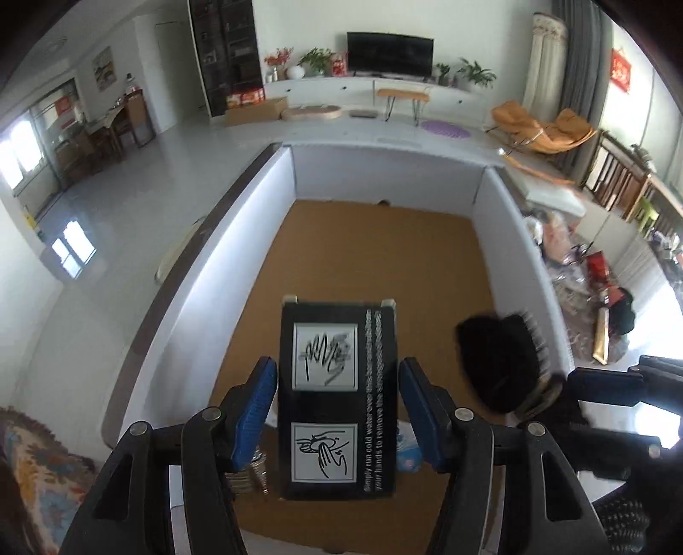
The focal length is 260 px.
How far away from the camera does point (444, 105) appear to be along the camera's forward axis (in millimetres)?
2016

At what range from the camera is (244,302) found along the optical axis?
0.293 m

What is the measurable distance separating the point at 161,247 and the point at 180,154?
1587 millimetres

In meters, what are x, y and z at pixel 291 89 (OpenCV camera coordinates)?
(-0.481, -2.273, 2.209)

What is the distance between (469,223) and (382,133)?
197.3 cm

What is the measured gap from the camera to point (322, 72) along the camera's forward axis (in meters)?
2.067

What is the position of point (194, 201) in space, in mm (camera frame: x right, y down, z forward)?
(-997, -670, 1587)

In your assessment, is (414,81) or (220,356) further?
(414,81)

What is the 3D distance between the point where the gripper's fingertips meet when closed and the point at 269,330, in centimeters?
16.2

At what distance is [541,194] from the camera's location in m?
0.416

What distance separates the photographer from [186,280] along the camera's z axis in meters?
0.197

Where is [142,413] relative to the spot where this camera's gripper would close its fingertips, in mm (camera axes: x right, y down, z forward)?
(-133, 46, 3)

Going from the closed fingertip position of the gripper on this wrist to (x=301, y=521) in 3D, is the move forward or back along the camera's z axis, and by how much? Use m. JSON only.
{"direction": "forward", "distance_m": 0.029}

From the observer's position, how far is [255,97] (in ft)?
7.059

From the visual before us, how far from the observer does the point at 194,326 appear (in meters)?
0.200

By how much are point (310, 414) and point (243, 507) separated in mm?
160

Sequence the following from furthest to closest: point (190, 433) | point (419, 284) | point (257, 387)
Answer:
point (419, 284)
point (257, 387)
point (190, 433)

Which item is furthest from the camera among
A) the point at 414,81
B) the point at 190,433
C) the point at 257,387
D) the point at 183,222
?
the point at 414,81

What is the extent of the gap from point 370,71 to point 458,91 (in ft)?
3.101

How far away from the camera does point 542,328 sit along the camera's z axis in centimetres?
16.6

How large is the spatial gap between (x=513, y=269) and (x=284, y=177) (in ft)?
1.031

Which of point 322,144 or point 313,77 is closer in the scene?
point 322,144

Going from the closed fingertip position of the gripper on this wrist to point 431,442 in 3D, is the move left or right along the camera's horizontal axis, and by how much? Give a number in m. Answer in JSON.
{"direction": "right", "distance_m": 0.030}

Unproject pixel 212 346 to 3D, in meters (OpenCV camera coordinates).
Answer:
(-0.119, 0.049, 0.233)

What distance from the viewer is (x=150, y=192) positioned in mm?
1781

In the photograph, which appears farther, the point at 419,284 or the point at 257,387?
the point at 419,284

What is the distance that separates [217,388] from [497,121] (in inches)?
96.18
